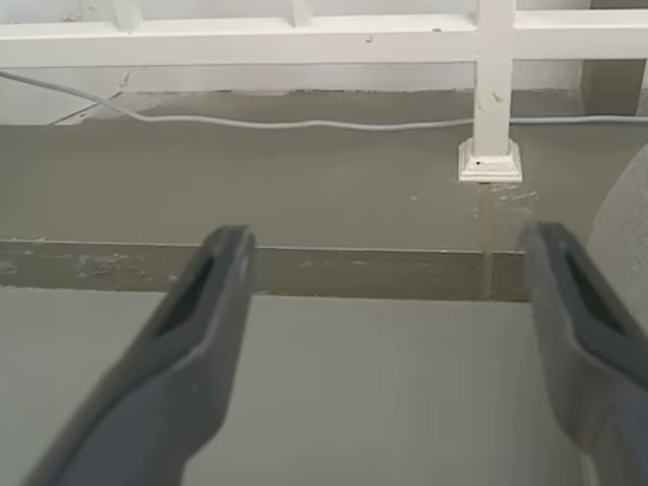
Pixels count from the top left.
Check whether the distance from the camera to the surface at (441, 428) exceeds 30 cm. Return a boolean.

True

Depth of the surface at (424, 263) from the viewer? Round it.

About 72 cm

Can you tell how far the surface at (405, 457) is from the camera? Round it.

About 61 cm

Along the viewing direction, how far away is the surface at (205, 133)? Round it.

About 93 cm

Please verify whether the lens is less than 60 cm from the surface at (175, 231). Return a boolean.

False

